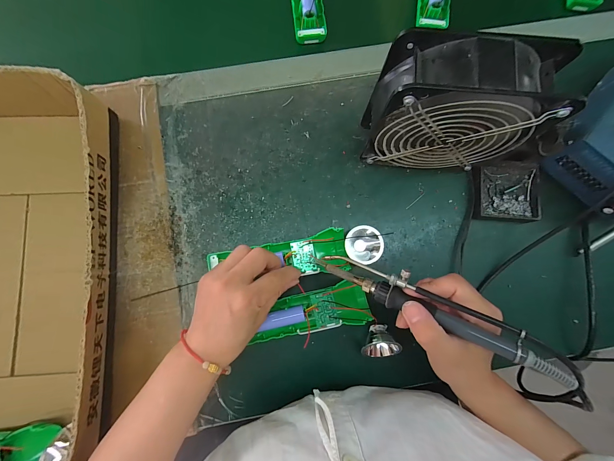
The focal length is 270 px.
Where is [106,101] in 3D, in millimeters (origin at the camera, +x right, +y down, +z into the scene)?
(-245, -157, 323)

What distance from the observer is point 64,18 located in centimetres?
40.5

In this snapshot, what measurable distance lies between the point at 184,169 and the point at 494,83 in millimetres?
321

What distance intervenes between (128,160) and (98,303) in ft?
0.554

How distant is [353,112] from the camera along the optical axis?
0.339m

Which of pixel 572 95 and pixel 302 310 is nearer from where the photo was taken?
pixel 302 310

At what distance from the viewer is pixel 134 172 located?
12.77 inches

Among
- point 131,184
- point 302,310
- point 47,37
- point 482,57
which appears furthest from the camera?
point 47,37

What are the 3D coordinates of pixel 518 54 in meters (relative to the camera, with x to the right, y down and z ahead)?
(0.153, -0.127, 0.192)

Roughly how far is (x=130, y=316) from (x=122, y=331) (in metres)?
0.019

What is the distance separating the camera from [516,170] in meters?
0.318

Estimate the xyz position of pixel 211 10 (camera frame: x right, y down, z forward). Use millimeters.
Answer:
(-174, -402, 483)

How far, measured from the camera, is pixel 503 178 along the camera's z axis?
0.322 m

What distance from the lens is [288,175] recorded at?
0.335m

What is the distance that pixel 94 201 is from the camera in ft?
0.865

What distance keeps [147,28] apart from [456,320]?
24.94 inches

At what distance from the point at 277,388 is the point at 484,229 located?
31.4 centimetres

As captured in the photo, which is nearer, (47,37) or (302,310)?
(302,310)

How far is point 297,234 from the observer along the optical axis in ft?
1.082

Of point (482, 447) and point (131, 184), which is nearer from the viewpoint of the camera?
point (482, 447)

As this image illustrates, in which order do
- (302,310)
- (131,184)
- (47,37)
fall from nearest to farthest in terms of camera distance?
(302,310) < (131,184) < (47,37)

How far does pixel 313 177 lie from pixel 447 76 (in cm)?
17.4

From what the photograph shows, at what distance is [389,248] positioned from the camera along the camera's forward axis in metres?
0.330
